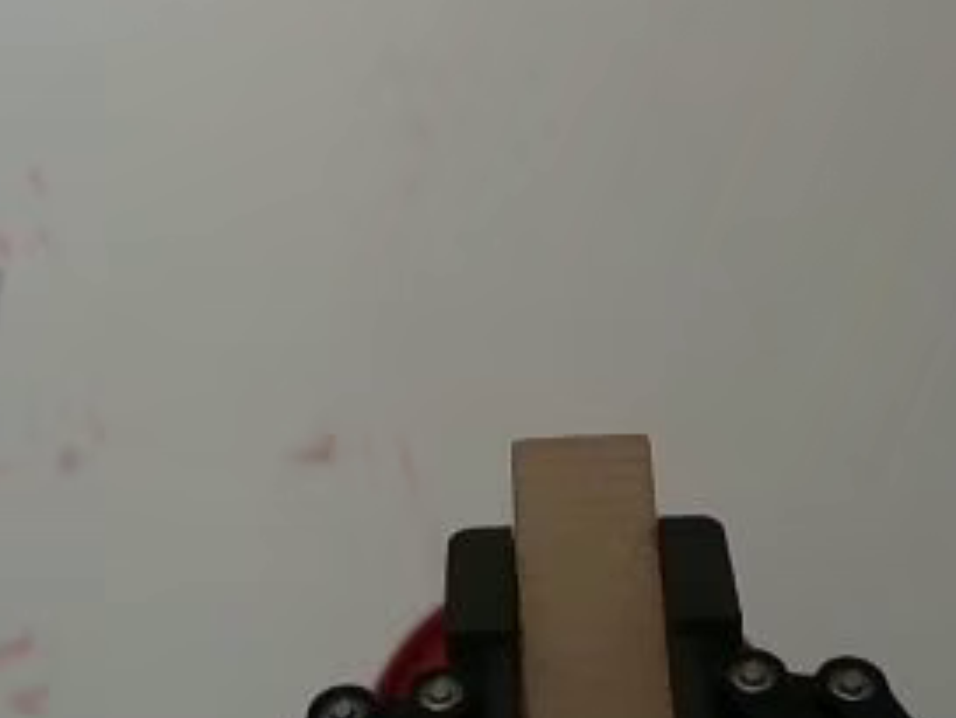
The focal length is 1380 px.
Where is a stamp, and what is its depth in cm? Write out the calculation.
Position in the image: (586, 625)
Edge pixels: (520, 644), (667, 638)
Span in the image = sqrt((667 - 520)^2 + (644 - 638)^2) = 147 px
Actual span: about 1.6 cm
Distance from the camera = focal length * actual span / span in the image = 1380 * 1.6 / 147 = 15.0 cm
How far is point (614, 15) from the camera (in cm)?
31.1
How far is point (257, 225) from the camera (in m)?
0.274
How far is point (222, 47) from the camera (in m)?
0.300
